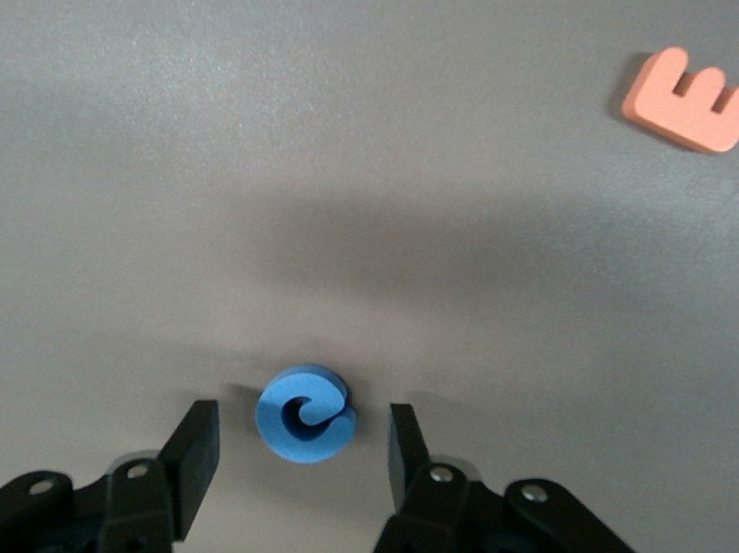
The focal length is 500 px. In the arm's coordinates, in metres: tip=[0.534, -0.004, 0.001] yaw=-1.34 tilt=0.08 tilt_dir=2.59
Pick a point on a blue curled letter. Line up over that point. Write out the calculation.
Blue curled letter: pixel (302, 414)
Going straight down, the gripper lands at: (301, 441)
Gap right in the picture ≈ 0.000 m
Gap up in the picture ≈ 0.009 m
Picture right, in the arm's axes = (cos(yaw), sin(yaw)) = (cos(-1.34), sin(-1.34)) = (0.229, -0.973)
Picture up, in the arm's axes = (-sin(yaw), cos(yaw)) = (0.973, 0.229)
Move = gap right * picture right + gap up * picture up = 0.000 * (0.229, -0.973) + 0.009 * (0.973, 0.229) = (0.009, 0.002) m
New position = tip + move = (0.534, -0.004) + (0.009, 0.002) = (0.543, -0.002) m
Distance to move = sqrt(0.009^2 + 0.002^2) = 0.009 m
Already lined up (within 0.02 m)? 0.009 < 0.02, so yes
